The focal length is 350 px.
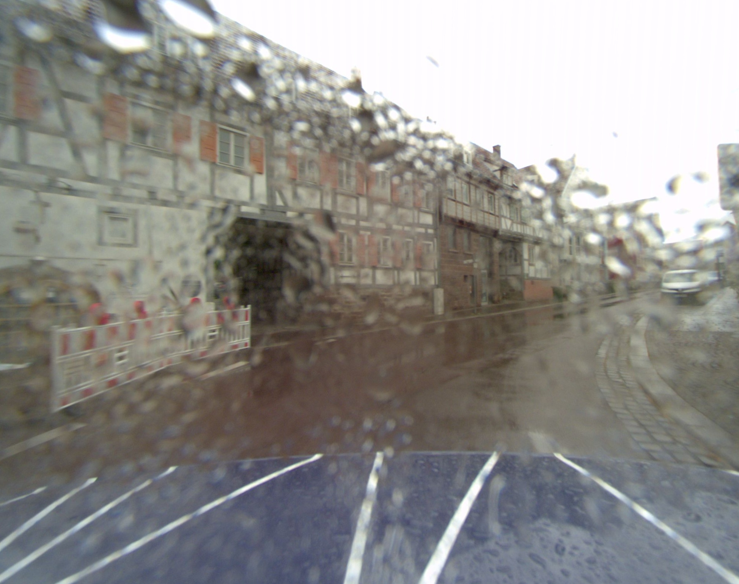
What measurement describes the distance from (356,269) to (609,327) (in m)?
8.40

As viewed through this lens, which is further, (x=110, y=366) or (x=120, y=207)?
(x=120, y=207)

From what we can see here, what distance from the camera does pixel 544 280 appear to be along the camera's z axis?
2578 cm

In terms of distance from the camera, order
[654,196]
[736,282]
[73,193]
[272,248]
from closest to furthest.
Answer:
[73,193]
[736,282]
[272,248]
[654,196]

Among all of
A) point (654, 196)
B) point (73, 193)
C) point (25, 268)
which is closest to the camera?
point (25, 268)

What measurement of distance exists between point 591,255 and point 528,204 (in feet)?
57.9

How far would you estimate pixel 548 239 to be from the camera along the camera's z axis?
26110mm

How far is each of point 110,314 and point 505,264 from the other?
2317 centimetres

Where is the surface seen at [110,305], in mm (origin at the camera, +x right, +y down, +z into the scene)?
(-6079, 304, 8390)

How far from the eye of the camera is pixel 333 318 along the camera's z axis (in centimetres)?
1247

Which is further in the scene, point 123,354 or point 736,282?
point 736,282

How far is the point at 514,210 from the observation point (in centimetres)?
2237

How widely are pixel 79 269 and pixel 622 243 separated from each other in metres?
59.7

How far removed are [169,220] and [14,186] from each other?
9.31ft

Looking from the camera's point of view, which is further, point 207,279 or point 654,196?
point 654,196

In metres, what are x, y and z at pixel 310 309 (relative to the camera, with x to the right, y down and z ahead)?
(-2.10, 0.62, 12.77)

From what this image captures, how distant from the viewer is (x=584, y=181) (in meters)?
35.0

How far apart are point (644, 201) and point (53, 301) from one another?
70858 mm

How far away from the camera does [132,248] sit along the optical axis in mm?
8672

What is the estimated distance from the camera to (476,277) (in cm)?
1954

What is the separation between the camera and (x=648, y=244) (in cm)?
5069

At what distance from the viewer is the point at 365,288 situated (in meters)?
13.4

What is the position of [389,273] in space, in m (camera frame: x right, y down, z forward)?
(0.86, -0.79, 14.16)
